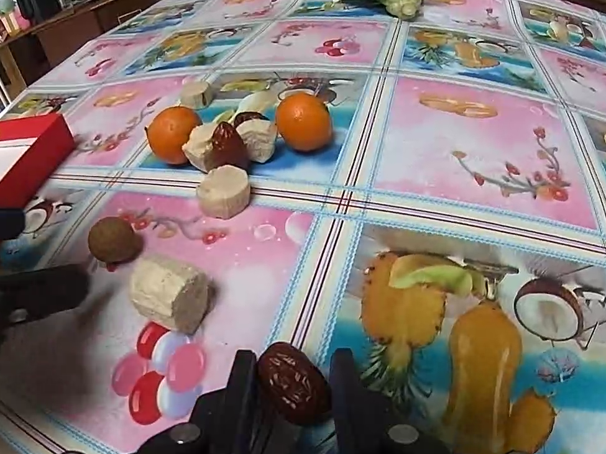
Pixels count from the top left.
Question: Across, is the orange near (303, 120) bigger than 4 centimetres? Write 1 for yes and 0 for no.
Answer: 0

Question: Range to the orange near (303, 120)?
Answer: About 184 millimetres from the camera.

